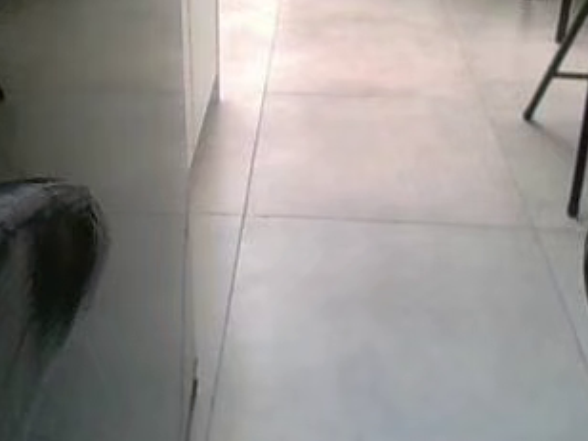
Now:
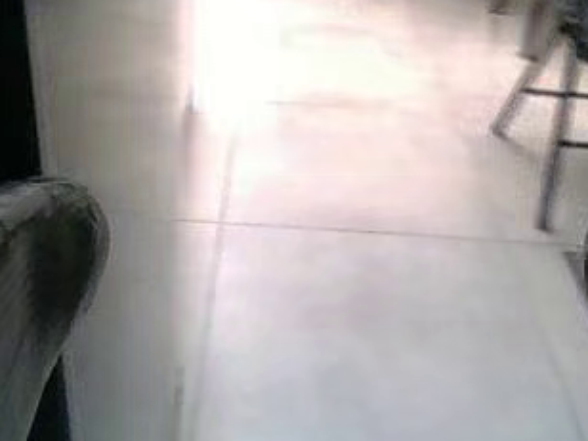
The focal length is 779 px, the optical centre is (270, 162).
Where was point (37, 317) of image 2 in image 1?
on the gripper
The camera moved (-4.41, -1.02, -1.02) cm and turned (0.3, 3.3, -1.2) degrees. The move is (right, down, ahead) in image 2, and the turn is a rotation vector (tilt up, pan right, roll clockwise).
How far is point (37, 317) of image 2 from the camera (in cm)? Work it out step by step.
Same point in image 1: it moves with the camera, so can't triangulate
Depth ≈ 8.2 cm
